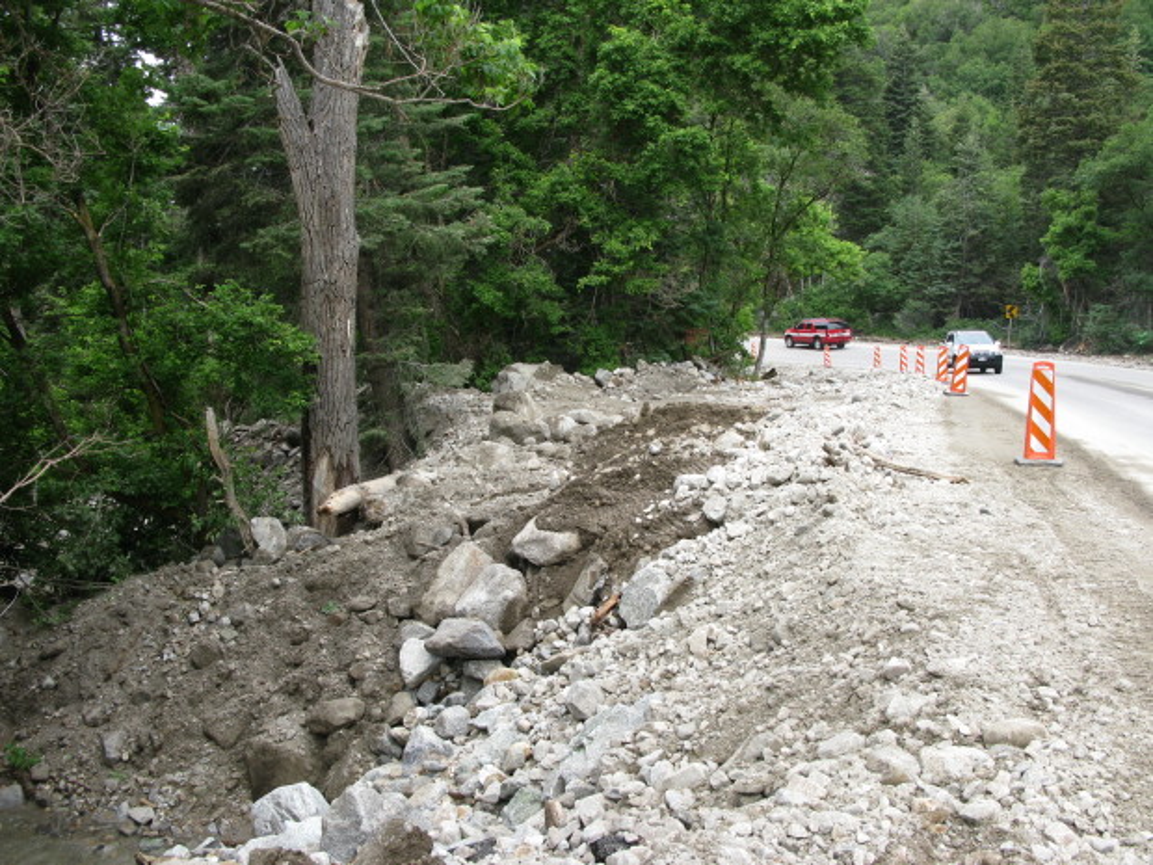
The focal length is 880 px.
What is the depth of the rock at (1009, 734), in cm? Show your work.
Opposite edges: (980, 732), (1045, 732)
Actual size ~ 34.8 cm
Apparent size = 1045 - 980 = 65 px
Distance from the camera = focal length * actual size / apparent size = 880 * 34.8 / 65 = 471.1 cm
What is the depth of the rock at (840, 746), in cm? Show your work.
Opposite edges: (816, 753), (864, 737)
Actual size ~ 28.6 cm
Apparent size = sqrt((864 - 816)**2 + (753 - 737)**2) = 51 px
Distance from the camera = focal length * actual size / apparent size = 880 * 28.6 / 51 = 493.5 cm
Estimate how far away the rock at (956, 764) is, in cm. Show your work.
Opposite edges: (921, 769), (992, 760)
Actual size ~ 37.5 cm
Apparent size = sqrt((992 - 921)**2 + (769 - 760)**2) = 72 px
Distance from the camera = focal length * actual size / apparent size = 880 * 37.5 / 72 = 458.3 cm
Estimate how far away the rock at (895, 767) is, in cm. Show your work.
Opposite edges: (866, 765), (919, 765)
Actual size ~ 27.7 cm
Apparent size = 919 - 866 = 53 px
Distance from the camera = focal length * actual size / apparent size = 880 * 27.7 / 53 = 459.9 cm
